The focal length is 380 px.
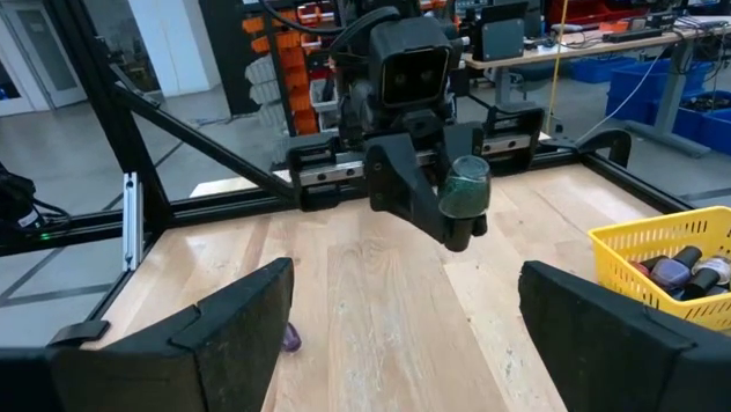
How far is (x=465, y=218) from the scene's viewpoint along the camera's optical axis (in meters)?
0.193

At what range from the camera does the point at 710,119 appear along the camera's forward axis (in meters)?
2.392

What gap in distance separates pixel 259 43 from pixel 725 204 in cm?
279.2

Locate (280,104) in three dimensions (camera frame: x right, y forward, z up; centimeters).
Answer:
(-57.6, 252.4, 68.5)

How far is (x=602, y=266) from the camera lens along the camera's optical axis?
370mm

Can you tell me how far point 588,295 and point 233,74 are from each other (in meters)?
4.730

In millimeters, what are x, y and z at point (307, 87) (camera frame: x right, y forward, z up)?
(-379, 2418, 769)

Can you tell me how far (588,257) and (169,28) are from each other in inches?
218.83

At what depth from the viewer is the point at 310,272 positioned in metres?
0.470

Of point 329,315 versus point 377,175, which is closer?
point 377,175

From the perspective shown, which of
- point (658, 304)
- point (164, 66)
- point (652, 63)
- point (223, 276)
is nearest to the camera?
point (658, 304)

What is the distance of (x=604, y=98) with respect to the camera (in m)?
3.421

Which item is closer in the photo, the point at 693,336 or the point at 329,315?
the point at 693,336

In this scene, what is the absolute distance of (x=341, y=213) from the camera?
0.593m

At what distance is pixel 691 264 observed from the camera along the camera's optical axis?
0.355 m

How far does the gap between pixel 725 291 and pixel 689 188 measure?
2301 millimetres

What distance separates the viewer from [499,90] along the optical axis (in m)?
2.482

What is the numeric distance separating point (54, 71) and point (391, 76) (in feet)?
22.177

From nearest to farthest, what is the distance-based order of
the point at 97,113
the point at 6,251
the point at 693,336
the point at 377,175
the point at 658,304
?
the point at 693,336, the point at 377,175, the point at 658,304, the point at 97,113, the point at 6,251

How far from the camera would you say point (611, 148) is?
0.633m

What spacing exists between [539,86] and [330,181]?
3425mm

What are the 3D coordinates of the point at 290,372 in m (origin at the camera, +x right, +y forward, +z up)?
(-0.069, 0.342, -0.154)

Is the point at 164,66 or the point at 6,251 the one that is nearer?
the point at 6,251
